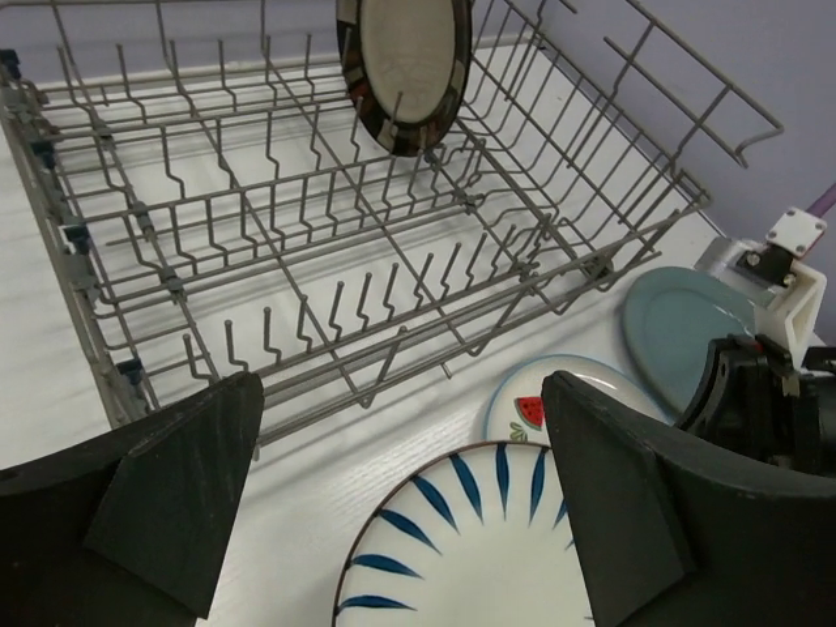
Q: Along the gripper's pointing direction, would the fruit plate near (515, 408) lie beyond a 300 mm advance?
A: nope
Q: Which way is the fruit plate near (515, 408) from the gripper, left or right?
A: right
